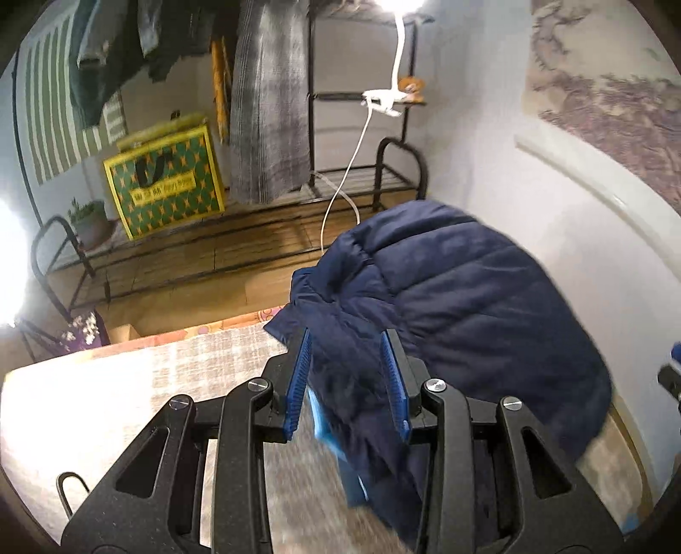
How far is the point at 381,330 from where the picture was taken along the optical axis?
8.19 inches

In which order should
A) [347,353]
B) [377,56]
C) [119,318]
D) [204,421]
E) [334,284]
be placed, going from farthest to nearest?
[377,56] > [119,318] > [334,284] > [347,353] > [204,421]

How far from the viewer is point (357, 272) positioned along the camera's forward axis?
259 mm

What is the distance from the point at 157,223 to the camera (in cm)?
63.2

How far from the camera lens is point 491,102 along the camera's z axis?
74.4 centimetres

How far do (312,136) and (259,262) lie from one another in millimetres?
465

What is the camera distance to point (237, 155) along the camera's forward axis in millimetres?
509

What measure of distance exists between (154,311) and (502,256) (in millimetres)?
944

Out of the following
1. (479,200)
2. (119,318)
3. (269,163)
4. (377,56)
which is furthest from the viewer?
(479,200)

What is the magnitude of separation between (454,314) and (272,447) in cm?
22.4

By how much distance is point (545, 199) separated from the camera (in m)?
0.70

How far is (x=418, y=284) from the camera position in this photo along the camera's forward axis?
241 mm

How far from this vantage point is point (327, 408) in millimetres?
177

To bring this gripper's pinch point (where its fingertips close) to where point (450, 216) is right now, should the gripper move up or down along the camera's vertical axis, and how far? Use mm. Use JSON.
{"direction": "up", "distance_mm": 104}

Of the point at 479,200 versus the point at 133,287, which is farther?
the point at 479,200

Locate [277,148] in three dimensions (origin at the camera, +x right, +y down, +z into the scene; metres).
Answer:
(-0.148, -0.286, 0.550)

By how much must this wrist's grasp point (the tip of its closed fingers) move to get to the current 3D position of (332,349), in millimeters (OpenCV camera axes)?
(-7, 25, 67)

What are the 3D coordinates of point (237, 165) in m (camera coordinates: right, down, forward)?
(-0.235, -0.239, 0.526)

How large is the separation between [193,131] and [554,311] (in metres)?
0.80

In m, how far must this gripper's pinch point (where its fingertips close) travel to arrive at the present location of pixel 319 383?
0.08

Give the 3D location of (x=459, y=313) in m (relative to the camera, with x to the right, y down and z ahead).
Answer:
(0.103, 0.036, 0.214)

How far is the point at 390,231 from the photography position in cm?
28.6

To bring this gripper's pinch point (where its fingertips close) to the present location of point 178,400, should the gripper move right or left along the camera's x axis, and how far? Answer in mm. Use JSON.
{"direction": "left", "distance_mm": 54}

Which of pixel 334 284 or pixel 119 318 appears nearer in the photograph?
pixel 334 284

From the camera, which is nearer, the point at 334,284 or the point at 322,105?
the point at 334,284

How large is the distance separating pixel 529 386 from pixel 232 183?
65.6cm

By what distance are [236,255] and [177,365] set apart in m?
0.69
